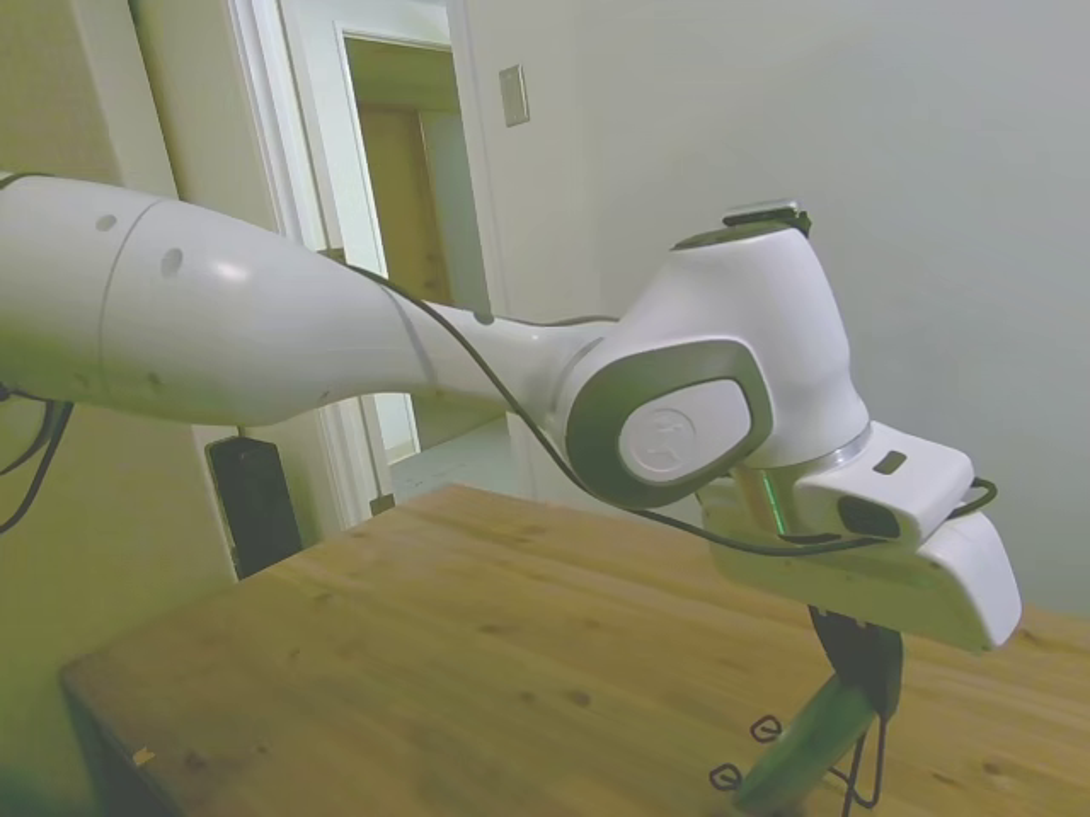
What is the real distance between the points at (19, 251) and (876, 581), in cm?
46.2
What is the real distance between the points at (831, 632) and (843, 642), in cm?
0.9
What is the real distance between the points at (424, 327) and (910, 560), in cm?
31.2
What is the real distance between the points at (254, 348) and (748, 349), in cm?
24.2
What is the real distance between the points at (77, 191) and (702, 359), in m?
0.305
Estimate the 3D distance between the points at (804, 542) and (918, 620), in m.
0.072
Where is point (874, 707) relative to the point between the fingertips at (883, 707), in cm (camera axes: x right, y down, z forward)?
-1.1, -0.5, -1.0
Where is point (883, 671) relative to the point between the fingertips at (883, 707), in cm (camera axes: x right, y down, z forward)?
-1.6, -3.8, -3.3
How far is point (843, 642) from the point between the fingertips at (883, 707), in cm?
6.4
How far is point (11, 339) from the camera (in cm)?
29.7
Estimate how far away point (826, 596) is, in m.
0.430
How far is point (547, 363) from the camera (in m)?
0.435
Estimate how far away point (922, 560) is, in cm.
35.6
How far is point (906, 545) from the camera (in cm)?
35.1
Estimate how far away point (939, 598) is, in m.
0.362
